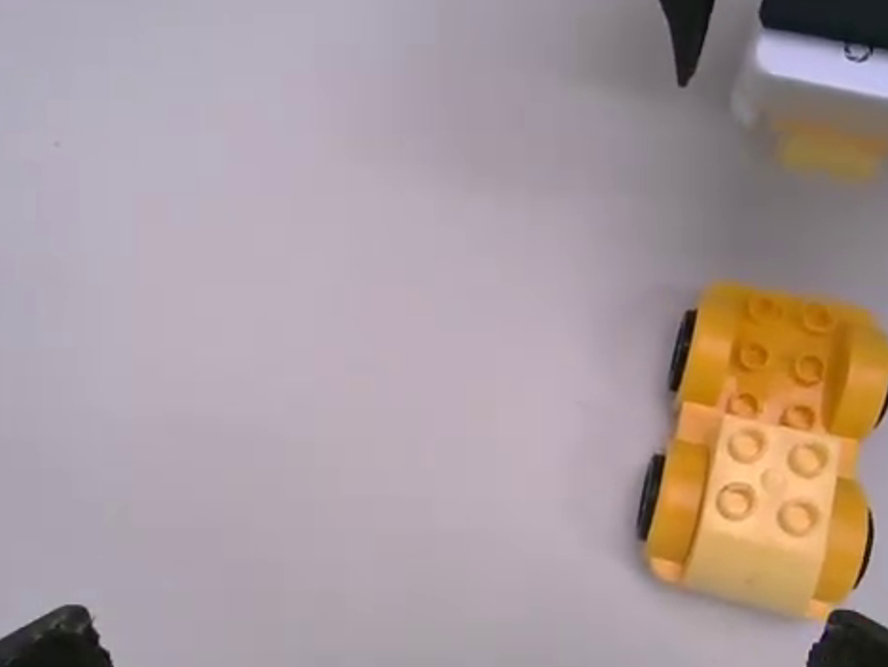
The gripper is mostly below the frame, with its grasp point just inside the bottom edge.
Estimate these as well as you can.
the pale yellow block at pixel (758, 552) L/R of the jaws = right
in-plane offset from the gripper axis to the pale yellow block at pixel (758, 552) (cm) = 8.1 to the right, 5.4 down
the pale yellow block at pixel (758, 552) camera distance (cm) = 19.6
